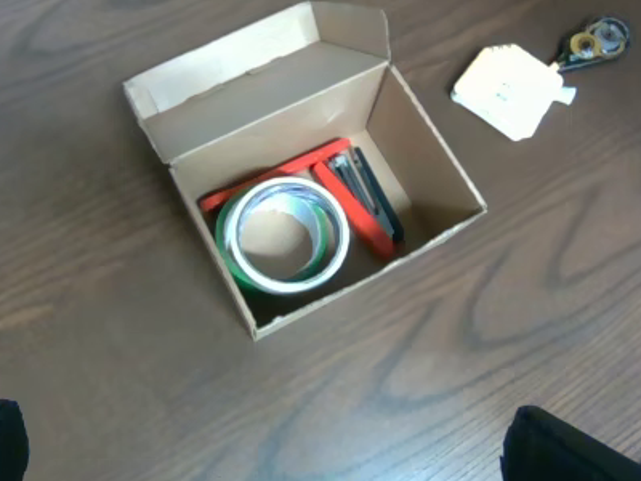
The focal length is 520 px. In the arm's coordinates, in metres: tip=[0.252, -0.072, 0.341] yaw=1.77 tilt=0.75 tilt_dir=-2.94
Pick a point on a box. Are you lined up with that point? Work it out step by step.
Box: at (292, 85)
Going straight down, the gripper lands at: (260, 411)
Offset right in the picture ≈ 0.025 m
Offset up in the picture ≈ 0.256 m
Picture right, in the arm's axes = (cos(yaw), sin(yaw)) = (cos(1.77), sin(1.77)) = (-0.198, 0.980)
Picture up, in the arm's axes = (-sin(yaw), cos(yaw)) = (-0.980, -0.198)
Move = offset right * picture right + offset up * picture up = 0.025 * (-0.198, 0.980) + 0.256 * (-0.980, -0.198) = (-0.256, -0.026) m
Target = tip + move = (0.252, -0.072) + (-0.256, -0.026) = (-0.004, -0.098) m
Distance to move = sqrt((-0.256)^2 + (-0.026)^2) = 0.257 m
Lined up (within 0.02 m)? 0.257 >= 0.02, so no
